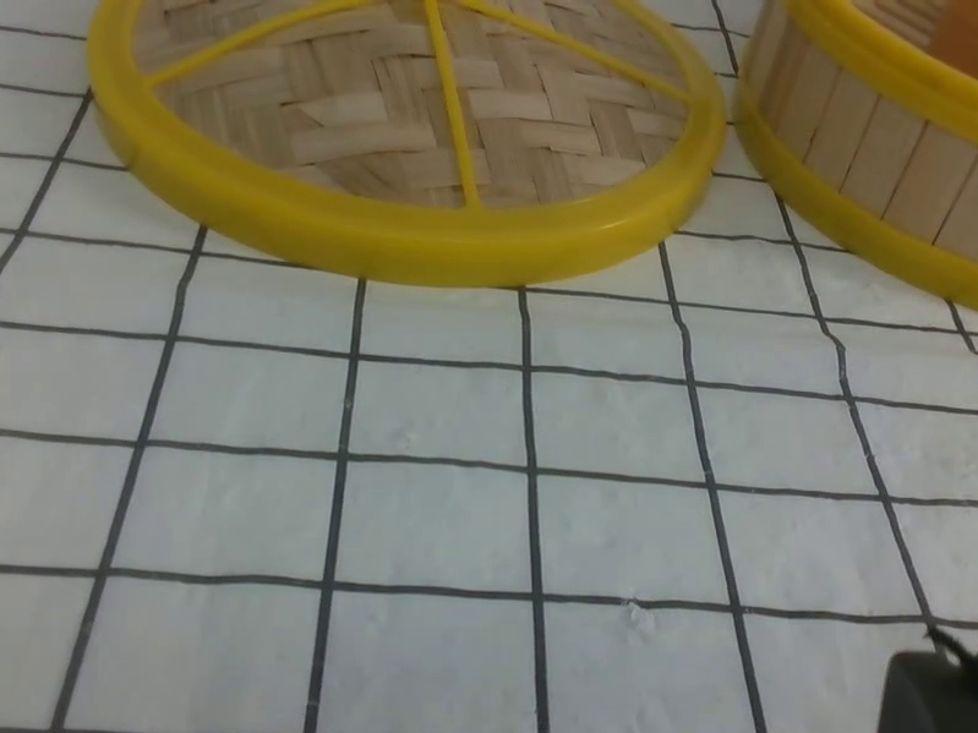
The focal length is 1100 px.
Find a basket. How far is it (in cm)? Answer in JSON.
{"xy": [419, 142], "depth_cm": 34.2}
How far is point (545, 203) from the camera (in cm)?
34.1
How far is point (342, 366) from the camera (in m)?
0.302
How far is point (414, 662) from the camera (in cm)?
23.9
